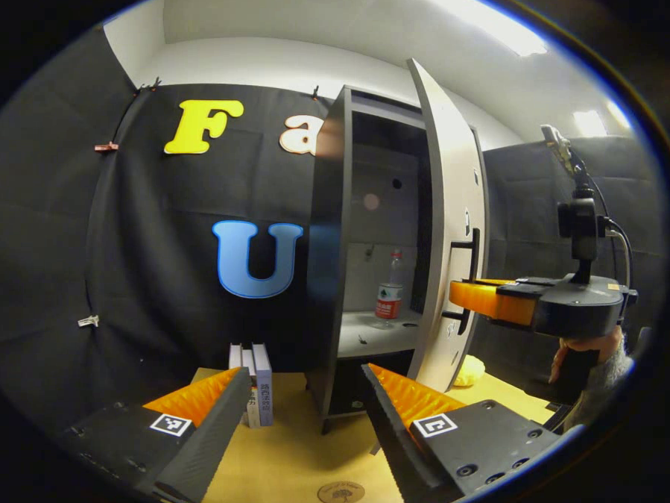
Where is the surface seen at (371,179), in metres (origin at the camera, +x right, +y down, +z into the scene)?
(0.126, -0.269, 0.754)

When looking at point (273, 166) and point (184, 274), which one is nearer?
point (184, 274)

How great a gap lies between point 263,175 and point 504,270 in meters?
1.30

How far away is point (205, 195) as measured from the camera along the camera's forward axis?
2.401 ft

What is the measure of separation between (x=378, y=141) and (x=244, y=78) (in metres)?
0.80

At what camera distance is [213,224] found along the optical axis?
0.74 meters

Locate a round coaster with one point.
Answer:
(341, 493)

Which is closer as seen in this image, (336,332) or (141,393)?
(336,332)

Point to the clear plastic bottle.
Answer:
(390, 292)

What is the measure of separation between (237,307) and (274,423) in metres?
0.47

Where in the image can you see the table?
(292, 462)

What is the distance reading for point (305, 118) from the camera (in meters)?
0.88

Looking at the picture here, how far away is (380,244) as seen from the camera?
29.98 inches

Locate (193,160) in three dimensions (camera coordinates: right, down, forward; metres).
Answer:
(-0.510, -0.391, 0.707)

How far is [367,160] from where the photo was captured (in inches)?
29.31

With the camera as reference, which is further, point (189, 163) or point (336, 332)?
point (189, 163)

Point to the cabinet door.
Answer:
[450,230]

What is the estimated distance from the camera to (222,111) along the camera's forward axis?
0.74m

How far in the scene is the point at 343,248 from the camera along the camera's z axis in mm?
435

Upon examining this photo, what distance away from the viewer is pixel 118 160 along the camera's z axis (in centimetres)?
56.3

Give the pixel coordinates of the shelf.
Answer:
(370, 335)

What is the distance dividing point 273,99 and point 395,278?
38.35 inches
